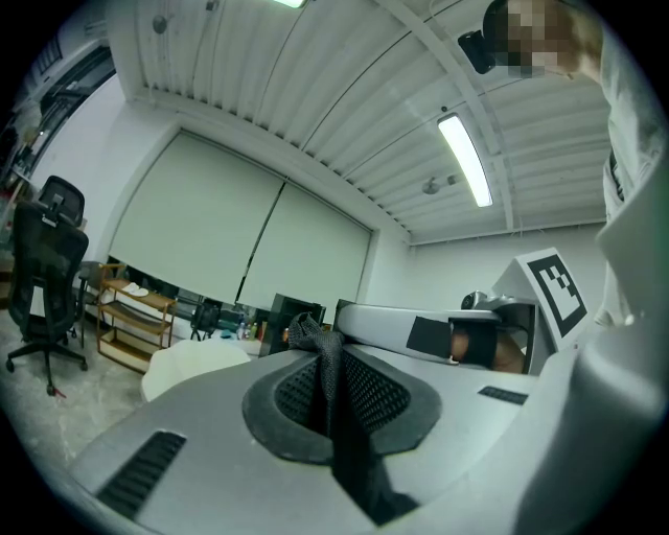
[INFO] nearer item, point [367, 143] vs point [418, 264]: point [367, 143]
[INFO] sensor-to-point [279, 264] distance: 1.8 m
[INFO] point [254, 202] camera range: 1.7 m
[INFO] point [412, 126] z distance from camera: 1.1 m
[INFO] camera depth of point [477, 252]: 2.1 m
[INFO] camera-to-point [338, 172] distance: 2.0 m
